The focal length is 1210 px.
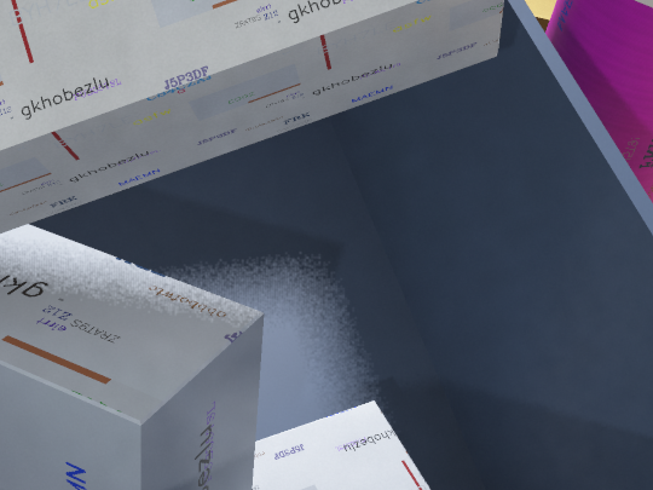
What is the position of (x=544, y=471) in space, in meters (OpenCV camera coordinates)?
(0.078, 0.080, 0.431)

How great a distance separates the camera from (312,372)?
20.04 inches

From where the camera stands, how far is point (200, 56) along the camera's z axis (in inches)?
12.40

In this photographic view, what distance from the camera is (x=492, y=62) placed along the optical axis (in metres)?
0.44

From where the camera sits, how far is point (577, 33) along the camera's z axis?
49.8 cm

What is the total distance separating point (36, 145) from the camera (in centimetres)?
31.8

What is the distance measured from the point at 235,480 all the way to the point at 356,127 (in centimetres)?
23.6

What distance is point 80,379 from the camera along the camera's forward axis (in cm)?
33.8

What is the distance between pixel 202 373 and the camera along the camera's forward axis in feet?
1.14

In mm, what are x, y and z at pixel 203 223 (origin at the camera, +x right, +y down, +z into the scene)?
(-57, -10, 558)

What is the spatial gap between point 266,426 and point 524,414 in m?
0.11

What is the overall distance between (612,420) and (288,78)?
15.1cm

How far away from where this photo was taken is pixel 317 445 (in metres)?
0.44

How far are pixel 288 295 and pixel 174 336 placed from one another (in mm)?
180

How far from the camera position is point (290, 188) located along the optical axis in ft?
1.91

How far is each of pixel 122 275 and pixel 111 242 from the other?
16.0cm

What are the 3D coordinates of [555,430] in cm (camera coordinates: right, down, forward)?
(7.9, 6.4, 42.0)
